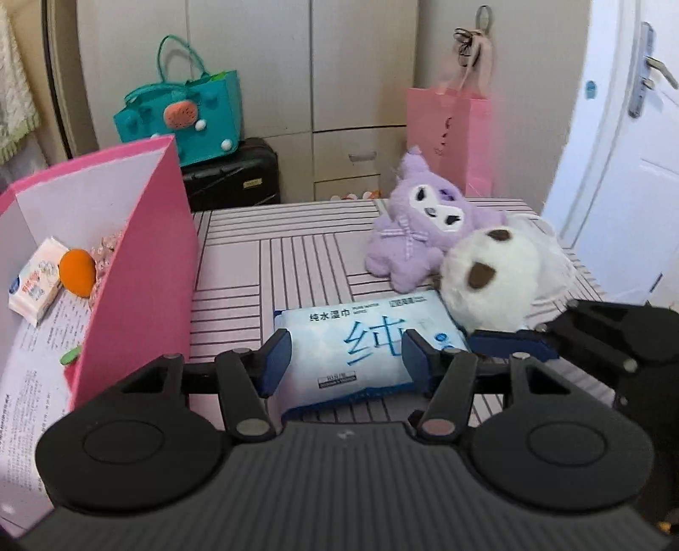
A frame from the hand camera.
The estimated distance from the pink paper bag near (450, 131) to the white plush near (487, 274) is 609 millimetres.
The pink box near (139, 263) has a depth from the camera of 132 millimetres.
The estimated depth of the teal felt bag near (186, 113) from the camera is 595 millimetres.
